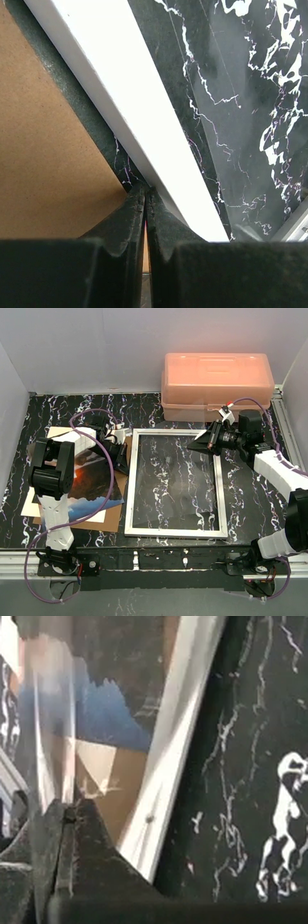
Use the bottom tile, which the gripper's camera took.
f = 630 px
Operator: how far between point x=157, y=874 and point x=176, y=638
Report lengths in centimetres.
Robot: 18.4 centimetres
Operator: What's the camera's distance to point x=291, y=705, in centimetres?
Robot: 34.6 centimetres
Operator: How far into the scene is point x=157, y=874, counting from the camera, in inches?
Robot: 18.9 inches
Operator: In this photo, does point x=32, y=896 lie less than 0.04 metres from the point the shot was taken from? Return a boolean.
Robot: False
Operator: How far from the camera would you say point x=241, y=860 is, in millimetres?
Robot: 395 millimetres
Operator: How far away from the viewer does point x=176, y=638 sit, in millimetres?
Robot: 392 millimetres
